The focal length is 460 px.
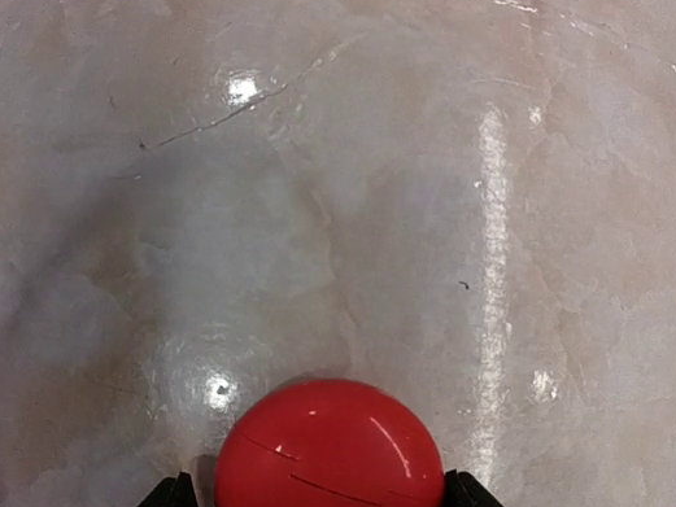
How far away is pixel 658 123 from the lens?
0.121 meters

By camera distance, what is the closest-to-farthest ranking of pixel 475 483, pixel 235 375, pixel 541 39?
pixel 475 483, pixel 235 375, pixel 541 39

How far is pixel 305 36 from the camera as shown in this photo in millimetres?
119

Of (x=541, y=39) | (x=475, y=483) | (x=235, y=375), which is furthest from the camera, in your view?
(x=541, y=39)

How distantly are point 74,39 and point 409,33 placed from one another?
103mm

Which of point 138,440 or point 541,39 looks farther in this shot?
point 541,39

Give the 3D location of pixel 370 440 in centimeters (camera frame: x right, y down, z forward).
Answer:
(0.7, 3.6, 8.4)

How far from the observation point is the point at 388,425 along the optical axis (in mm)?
86

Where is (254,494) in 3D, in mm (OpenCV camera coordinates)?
(-16, 48, 82)

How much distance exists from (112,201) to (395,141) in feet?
0.246

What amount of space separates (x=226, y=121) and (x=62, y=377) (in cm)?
8.0

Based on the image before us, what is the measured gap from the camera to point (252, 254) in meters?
0.108

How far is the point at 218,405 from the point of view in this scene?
0.102 m

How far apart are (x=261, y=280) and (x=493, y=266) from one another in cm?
5.7

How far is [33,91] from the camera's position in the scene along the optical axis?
0.375ft

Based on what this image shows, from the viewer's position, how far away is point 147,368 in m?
0.102

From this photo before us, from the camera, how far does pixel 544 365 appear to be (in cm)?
10.7

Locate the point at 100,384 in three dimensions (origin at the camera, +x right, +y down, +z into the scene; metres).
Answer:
(-0.059, 0.033, 0.101)

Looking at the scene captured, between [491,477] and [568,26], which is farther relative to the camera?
[568,26]

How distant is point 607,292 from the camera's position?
0.363 feet

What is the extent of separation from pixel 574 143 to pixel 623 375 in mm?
66

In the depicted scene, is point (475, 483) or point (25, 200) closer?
point (475, 483)

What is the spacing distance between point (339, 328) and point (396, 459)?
0.112ft
